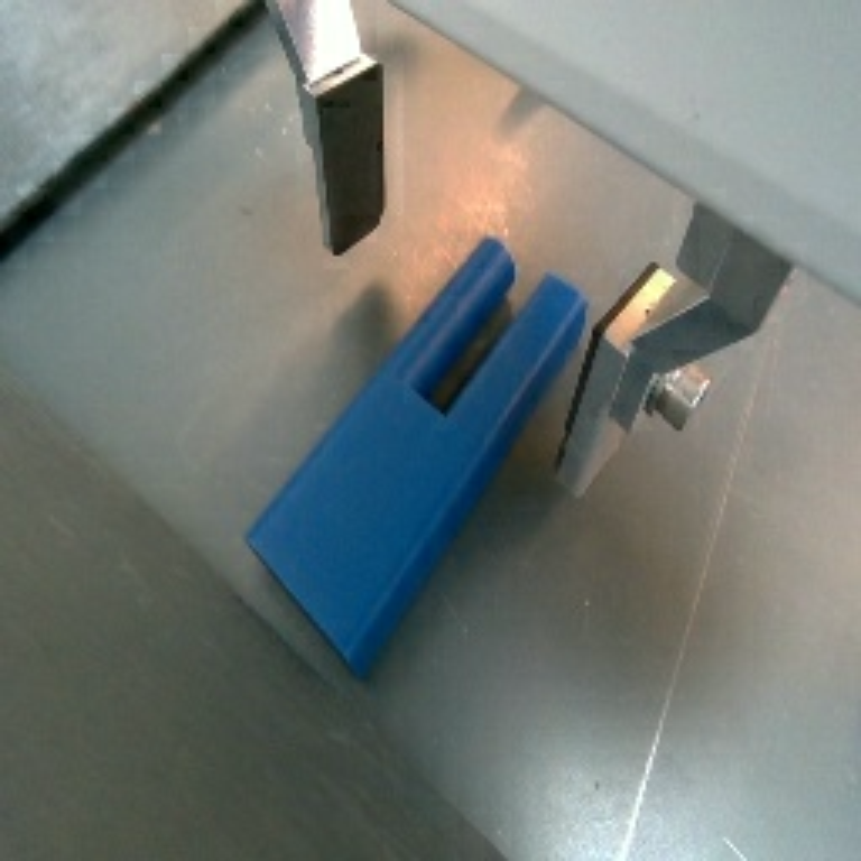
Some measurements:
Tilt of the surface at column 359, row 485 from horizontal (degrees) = 2°
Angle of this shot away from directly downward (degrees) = 34°
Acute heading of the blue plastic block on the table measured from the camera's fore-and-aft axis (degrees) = 44°
